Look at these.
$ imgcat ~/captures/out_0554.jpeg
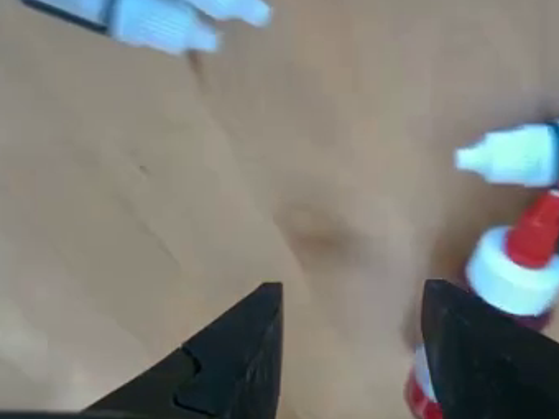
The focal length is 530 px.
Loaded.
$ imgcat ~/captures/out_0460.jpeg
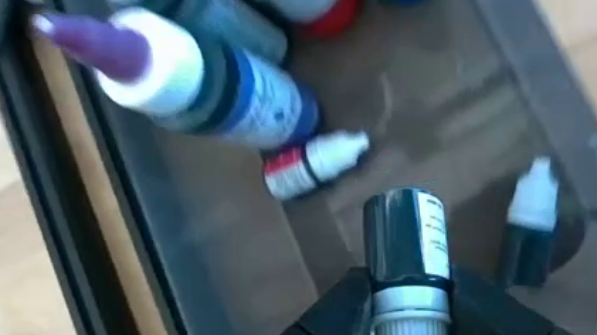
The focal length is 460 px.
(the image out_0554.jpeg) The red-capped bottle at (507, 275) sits 0.156 meters from the camera.
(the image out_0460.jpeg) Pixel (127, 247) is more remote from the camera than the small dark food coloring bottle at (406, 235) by 0.171 meters.
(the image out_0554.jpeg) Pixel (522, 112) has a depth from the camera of 0.151 meters.
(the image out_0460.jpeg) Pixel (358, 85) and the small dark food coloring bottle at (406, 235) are 0.130 meters apart.
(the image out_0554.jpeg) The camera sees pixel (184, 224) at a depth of 0.195 meters.
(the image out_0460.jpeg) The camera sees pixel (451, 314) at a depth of 0.085 meters.
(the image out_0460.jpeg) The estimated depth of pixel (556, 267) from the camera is 0.171 meters.
